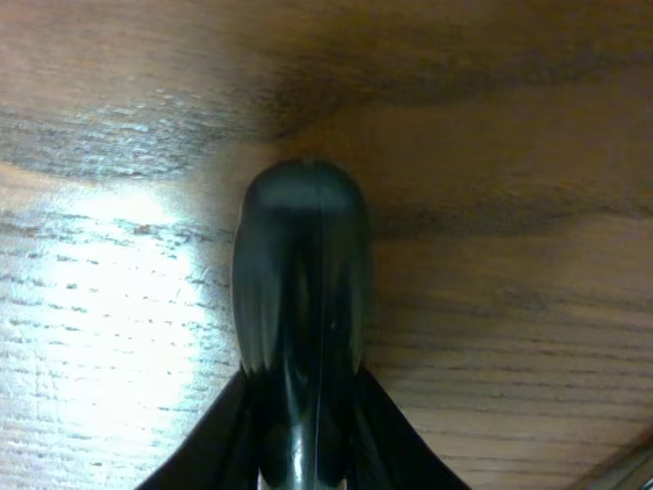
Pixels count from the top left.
- the point at x=191, y=198 distance to camera: 7.9 centimeters
- distance the point at x=567, y=30 to the point at x=252, y=448: 8.9 centimeters
- range the point at x=151, y=36 to the point at x=367, y=161: 4.1 centimeters
- the point at x=567, y=30 camera distance: 7.3 centimeters
- distance camera to the point at x=367, y=161: 7.9 centimeters
- camera depth of the point at x=40, y=294: 8.5 centimeters
- the point at x=252, y=448 camera depth: 7.9 centimeters
